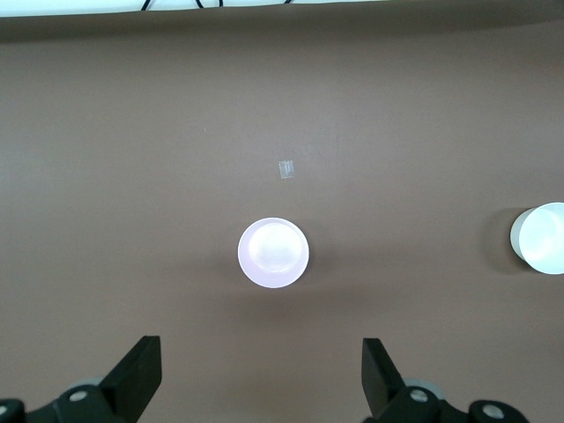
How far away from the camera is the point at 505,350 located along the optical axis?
0.61 metres

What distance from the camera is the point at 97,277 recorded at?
63.1 centimetres

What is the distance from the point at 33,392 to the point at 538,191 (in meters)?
1.00

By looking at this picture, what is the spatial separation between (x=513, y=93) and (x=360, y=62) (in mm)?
266

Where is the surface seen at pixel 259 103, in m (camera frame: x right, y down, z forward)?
(-0.044, -0.196, 0.597)

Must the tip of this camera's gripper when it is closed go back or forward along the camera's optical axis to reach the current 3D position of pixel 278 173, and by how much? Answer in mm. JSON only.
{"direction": "forward", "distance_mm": 441}

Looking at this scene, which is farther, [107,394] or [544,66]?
[544,66]

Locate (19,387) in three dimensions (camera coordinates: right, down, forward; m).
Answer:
(-0.507, 0.329, 0.651)

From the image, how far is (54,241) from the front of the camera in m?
0.63

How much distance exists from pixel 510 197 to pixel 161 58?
0.66 m

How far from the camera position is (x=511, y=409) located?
95mm

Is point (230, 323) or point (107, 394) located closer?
point (107, 394)

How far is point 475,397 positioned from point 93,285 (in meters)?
0.73

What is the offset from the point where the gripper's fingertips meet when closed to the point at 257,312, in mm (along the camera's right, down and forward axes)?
(-39, 115, 460)

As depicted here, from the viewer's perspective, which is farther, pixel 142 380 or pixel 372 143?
pixel 372 143

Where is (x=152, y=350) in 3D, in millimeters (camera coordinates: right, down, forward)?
(-54, 55, 139)

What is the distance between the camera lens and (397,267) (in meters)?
0.61

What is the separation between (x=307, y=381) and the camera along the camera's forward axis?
629 mm

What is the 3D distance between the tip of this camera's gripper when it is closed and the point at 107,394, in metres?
0.07

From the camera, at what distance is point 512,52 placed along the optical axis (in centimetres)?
57.4

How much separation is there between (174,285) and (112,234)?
14.7 cm

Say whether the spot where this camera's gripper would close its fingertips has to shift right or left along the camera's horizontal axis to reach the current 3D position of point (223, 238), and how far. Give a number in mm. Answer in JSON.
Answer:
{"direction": "left", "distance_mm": 100}

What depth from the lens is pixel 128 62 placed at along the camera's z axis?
0.60 m

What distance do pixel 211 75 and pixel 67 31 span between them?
270 mm

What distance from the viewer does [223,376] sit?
2.082ft
